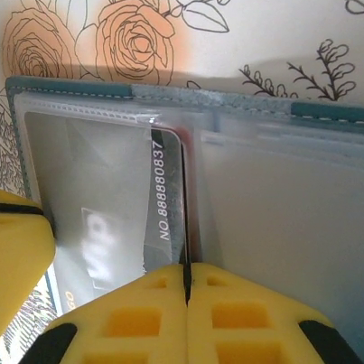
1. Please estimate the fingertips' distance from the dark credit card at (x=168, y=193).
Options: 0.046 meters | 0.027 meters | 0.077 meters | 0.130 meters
0.027 meters
